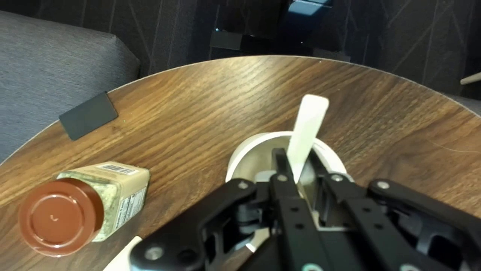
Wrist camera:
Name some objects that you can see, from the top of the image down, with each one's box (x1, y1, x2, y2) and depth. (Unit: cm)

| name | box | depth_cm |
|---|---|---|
| gray sofa | [0, 11, 139, 163] | 85.8 |
| black rectangular card | [59, 92, 118, 140] | 26.3 |
| white plastic utensil | [287, 94, 329, 184] | 14.6 |
| spice jar | [19, 161, 150, 257] | 16.1 |

